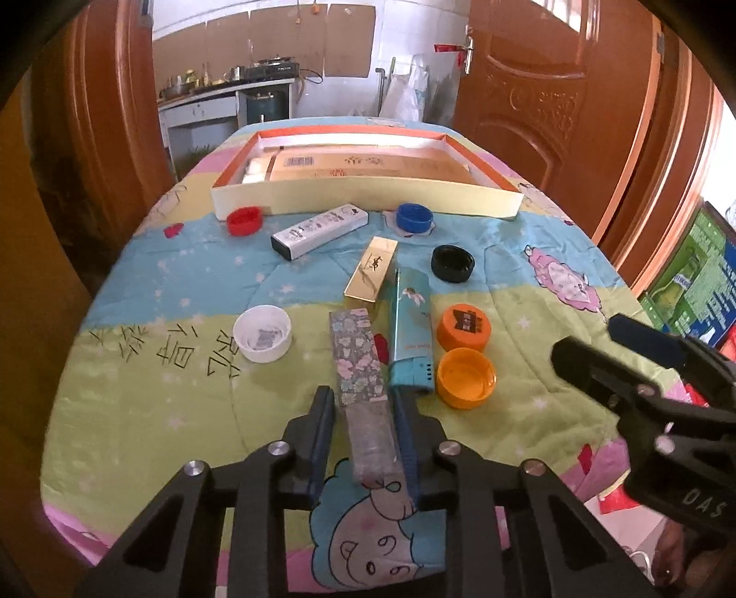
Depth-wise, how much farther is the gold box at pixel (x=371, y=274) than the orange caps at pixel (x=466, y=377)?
0.029 m.

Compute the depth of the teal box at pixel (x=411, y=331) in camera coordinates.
0.142 m.

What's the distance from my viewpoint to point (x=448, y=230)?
0.222 m.

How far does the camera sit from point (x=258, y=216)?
0.202 m.

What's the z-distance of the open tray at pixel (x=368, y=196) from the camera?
0.224 m.

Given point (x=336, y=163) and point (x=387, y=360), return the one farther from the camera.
Point (x=336, y=163).

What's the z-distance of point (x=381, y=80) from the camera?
1.509 m.

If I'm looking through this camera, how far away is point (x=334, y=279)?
0.177 m.

